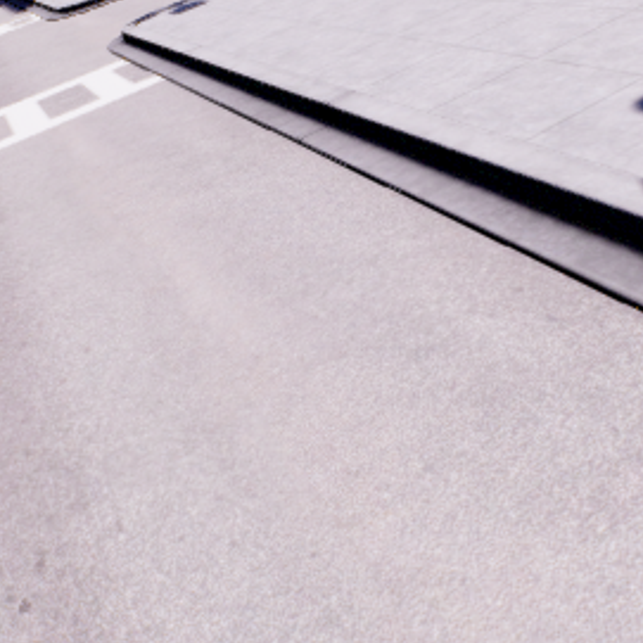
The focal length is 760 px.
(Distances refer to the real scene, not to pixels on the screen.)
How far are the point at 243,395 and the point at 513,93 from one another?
3524 millimetres

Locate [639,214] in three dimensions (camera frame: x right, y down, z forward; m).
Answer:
(1.78, -0.62, 4.22)

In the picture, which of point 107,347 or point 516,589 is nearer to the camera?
point 516,589

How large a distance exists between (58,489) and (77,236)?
3.45 meters

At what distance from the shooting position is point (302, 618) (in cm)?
325

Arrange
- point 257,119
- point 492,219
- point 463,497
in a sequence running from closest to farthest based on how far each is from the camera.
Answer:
point 463,497
point 492,219
point 257,119

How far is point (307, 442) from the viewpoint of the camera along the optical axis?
4013 mm

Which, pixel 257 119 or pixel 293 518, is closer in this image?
pixel 293 518

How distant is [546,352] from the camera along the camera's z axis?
400 cm

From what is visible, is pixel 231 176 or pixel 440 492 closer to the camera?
pixel 440 492

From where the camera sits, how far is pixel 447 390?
13.1 feet

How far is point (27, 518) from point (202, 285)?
2038 millimetres

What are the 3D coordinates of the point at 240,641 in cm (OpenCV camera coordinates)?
(-32, 121, 325)

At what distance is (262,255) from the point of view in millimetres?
5756

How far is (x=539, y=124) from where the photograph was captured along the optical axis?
553cm

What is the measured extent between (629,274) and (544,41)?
372 centimetres

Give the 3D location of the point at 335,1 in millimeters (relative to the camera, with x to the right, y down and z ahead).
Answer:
(222, -5041, 11220)

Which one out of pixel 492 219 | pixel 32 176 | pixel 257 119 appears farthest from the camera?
pixel 32 176

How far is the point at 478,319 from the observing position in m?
4.38

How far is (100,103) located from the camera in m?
11.3

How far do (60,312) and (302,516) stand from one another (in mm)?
3193

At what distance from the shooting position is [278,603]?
333 centimetres

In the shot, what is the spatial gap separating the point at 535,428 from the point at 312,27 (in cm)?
816
